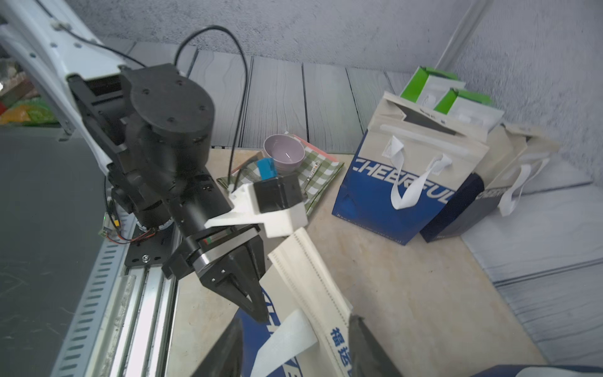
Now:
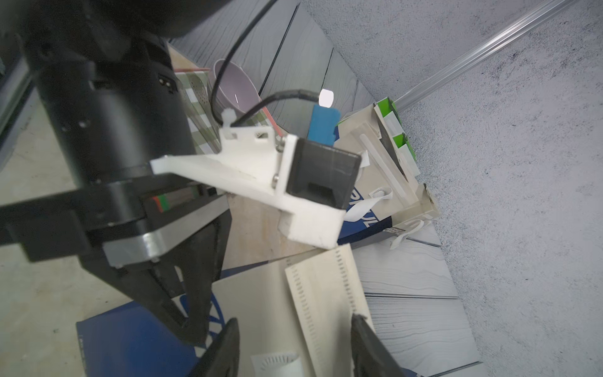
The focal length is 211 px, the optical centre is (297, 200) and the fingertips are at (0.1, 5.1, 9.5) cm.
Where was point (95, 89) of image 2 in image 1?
[182, 206]
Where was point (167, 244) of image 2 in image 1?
[213, 257]
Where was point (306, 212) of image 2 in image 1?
[270, 219]
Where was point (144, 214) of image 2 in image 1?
[199, 246]
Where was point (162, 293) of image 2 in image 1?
[241, 294]
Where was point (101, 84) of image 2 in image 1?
[184, 202]
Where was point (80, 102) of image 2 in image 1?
[179, 213]
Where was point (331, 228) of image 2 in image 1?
[285, 222]
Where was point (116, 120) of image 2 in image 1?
[191, 212]
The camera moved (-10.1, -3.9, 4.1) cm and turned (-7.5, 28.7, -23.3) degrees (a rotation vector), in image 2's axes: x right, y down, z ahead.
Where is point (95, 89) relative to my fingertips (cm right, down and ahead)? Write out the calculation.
Match in image 1: (182, 206)
Lens distortion: small
Without the rotation = (182, 206) rotated by (7.5, -28.7, 23.3) degrees = (-13, 66)
Parallax in x = -13 - 95 = -108 px
Pixels from centre = -13 - 297 = -310 px
Depth = (focal length * move right - pixels from centre * move ahead) / parallax = (211 * (-10.1) - (-310) * 4.1) / (-108) = (-2131.1 - (-1271)) / (-108) = -860.1 / (-108) = 8.0 cm
Right of the camera ~ -7.6 cm
Down from the camera ~ -3.9 cm
From the fingertips = (right, down, depth) - fingertips = (-7.6, -3.9, 8.0) - (0.1, 5.1, 9.5) = (-7.7, -9.0, -1.5) cm
Is that point where the fingertips would close? no
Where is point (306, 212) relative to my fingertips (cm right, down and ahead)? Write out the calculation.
Match in image 1: (270, 219)
Lens distortion: small
Without the rotation = (270, 219) rotated by (7.5, -28.7, 23.3) degrees = (146, 153)
Parallax in x = 146 - 306 = -160 px
Pixels from centre = 146 - 297 = -151 px
Depth = (focal length * move right - pixels from centre * move ahead) / parallax = (211 * (-10.1) - (-151) * 4.1) / (-160) = (-2131.1 - (-619.1)) / (-160) = -1512 / (-160) = 9.4 cm
Right of the camera = (x - centre x) * depth / focal length = (306 - 297) * 9.4 / 211 = 0.4 cm
Down from the camera = (y - centre y) * depth / focal length = (212 - 200) * 9.4 / 211 = 0.5 cm
From the fingertips = (right, down, depth) - fingertips = (0.4, 0.5, 9.4) - (0.1, 5.1, 9.5) = (0.3, -4.6, -0.1) cm
Is that point where the fingertips would close? no
